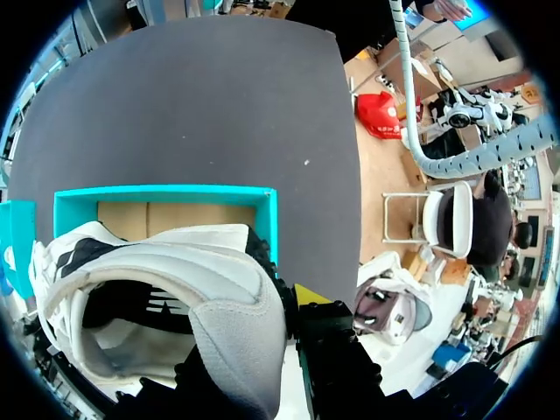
Input: Judging from the image, how far is the sneaker at column 167, row 280 from the spot at pixel column 397, row 294, in cm? Leave out the unit.
Output: 111.3
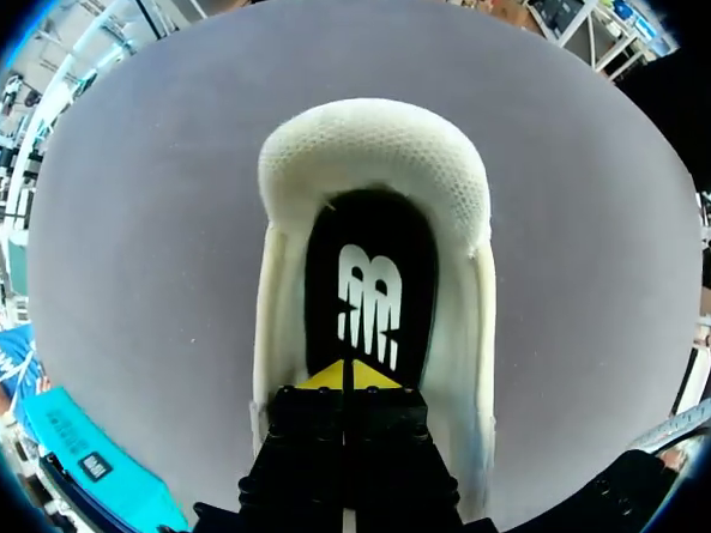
Input: Judging from the image, how far is the spot at pixel column 311, row 98 from the spot at pixel column 216, row 225, in cm? Leave out the unit.
Output: 11.7
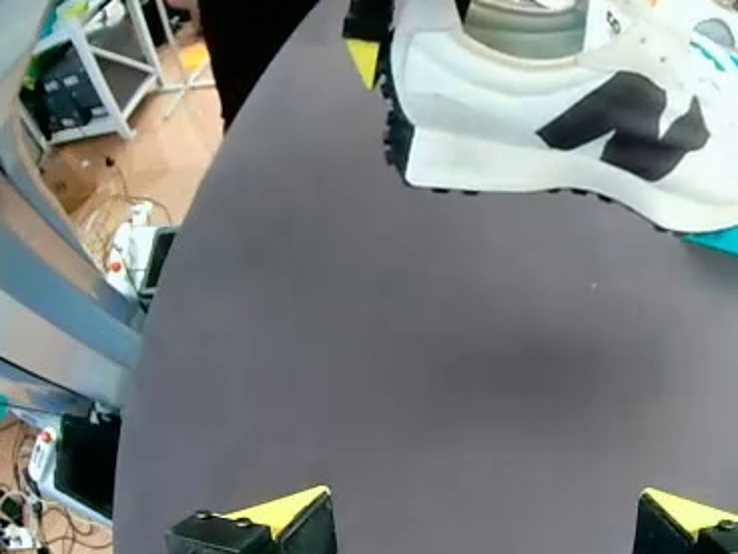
Input: Judging from the image, how far is the white shoe at column 588, row 99 from the spot at pixel column 191, row 334, in cm? Leave out the unit.
Output: 42.8
